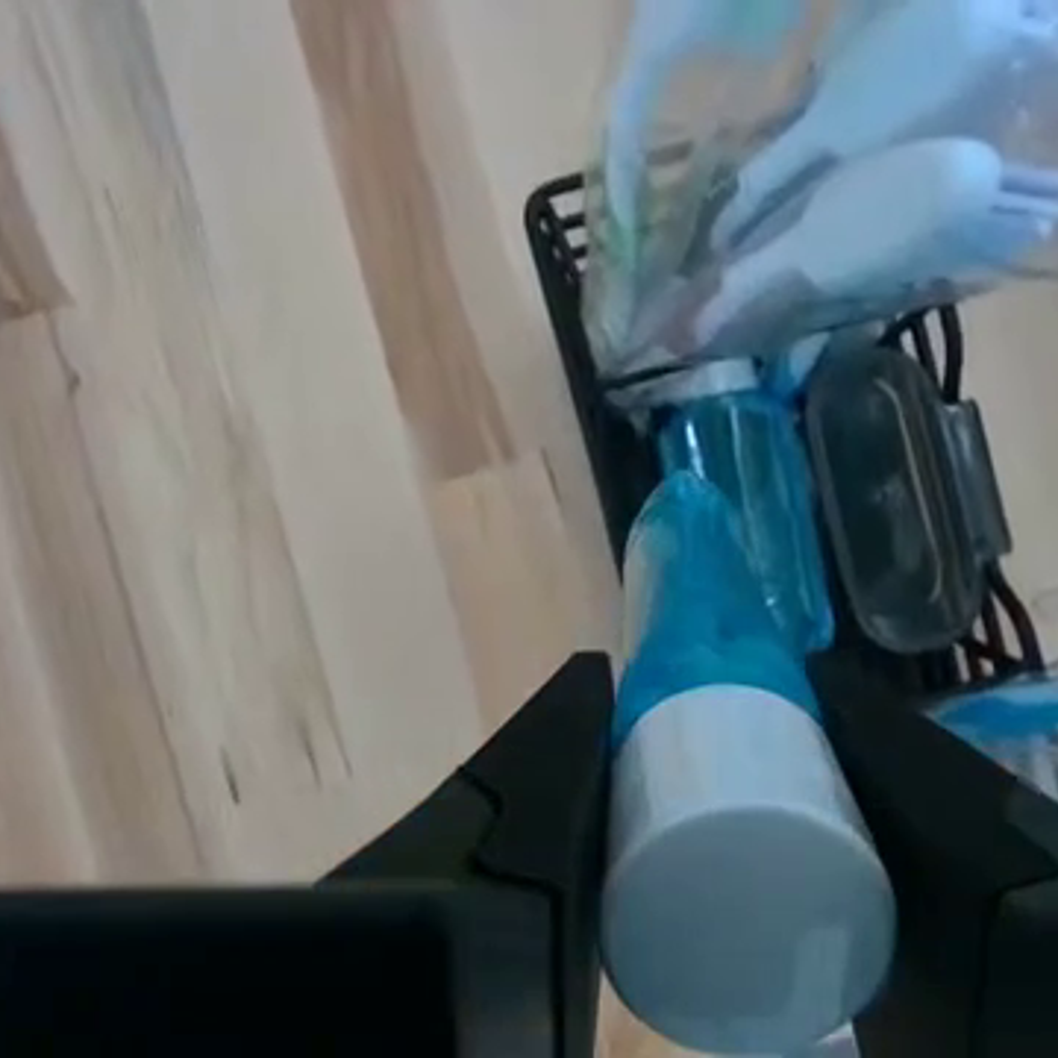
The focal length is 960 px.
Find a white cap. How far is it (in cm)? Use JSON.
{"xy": [750, 915], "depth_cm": 6.9}
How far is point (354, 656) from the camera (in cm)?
28.9
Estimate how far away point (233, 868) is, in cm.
29.3
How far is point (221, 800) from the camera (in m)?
0.292
